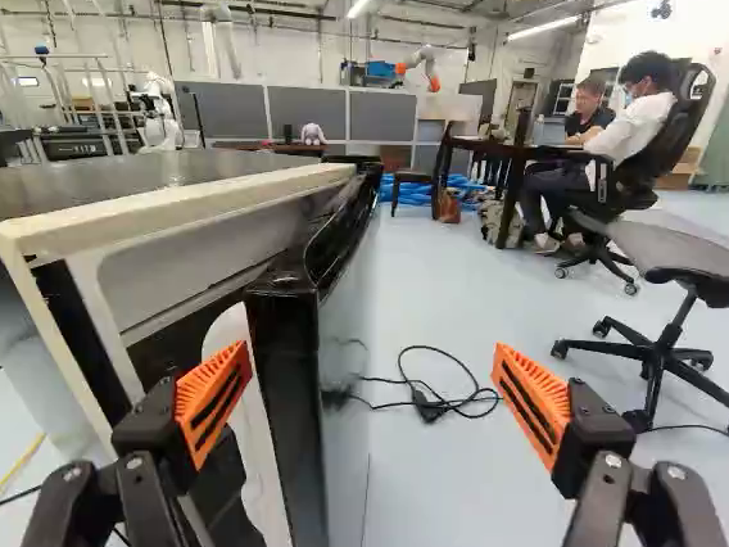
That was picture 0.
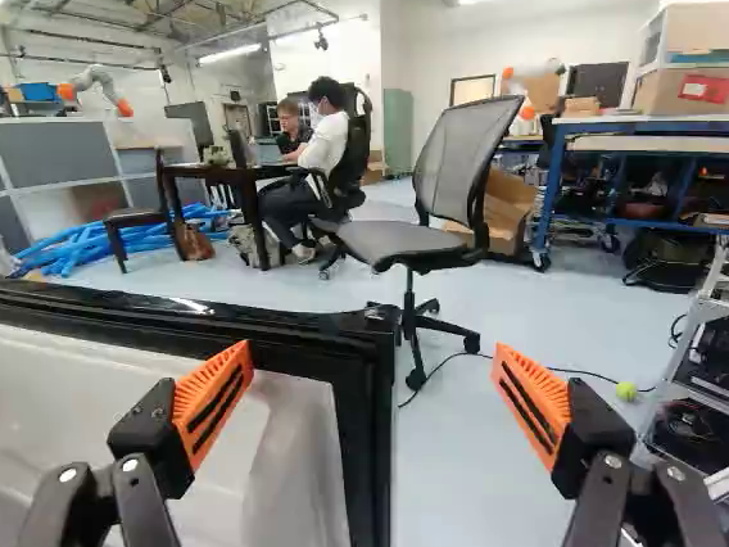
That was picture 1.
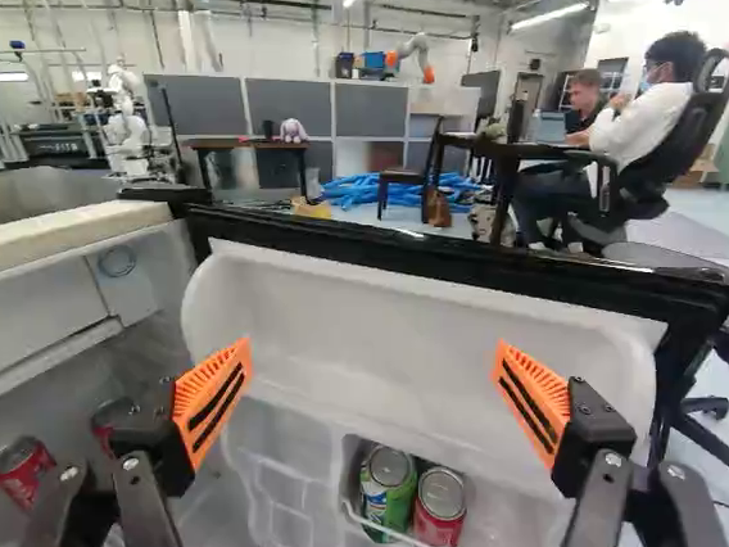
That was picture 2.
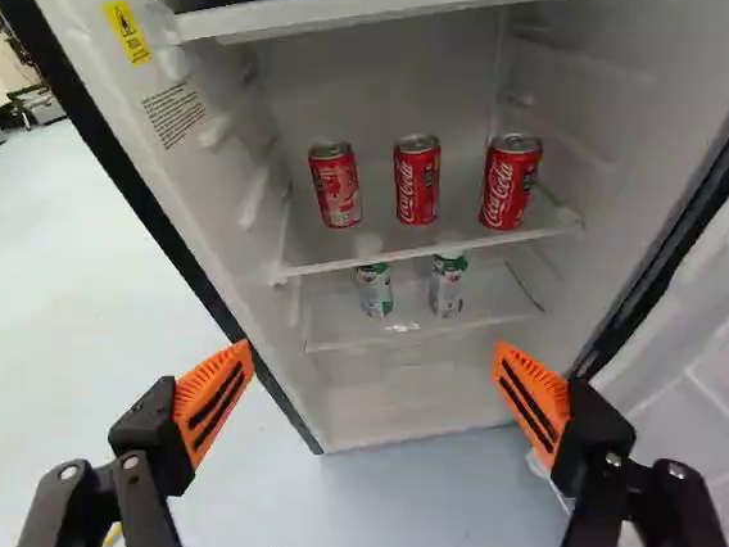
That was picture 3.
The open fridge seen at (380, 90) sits 503 millimetres from the camera.
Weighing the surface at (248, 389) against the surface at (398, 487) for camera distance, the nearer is the surface at (398, 487).
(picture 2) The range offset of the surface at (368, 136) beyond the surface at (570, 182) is 1812 millimetres.
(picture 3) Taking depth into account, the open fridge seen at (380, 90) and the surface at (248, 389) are 646 millimetres apart.
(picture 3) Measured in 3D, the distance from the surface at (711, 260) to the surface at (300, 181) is 529 millimetres.
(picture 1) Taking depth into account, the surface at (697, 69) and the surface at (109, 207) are 4573 millimetres apart.
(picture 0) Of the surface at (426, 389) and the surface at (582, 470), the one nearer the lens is the surface at (582, 470).
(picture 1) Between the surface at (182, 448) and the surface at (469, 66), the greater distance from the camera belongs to the surface at (469, 66).
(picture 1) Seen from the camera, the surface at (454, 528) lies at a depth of 751 millimetres.
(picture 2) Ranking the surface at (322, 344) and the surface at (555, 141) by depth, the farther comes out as the surface at (555, 141).
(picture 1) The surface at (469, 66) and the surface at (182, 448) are 7470 millimetres apart.
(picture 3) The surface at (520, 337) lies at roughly 566 millimetres from the camera.
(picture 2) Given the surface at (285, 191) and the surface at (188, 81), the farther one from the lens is the surface at (285, 191).
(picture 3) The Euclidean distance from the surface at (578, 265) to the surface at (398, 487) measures 459 millimetres.
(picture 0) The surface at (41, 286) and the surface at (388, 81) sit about 4253 millimetres from each other.
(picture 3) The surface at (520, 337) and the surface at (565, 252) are 212 millimetres apart.
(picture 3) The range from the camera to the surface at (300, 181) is 562 millimetres.
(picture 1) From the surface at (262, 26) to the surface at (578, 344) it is 7945 millimetres.
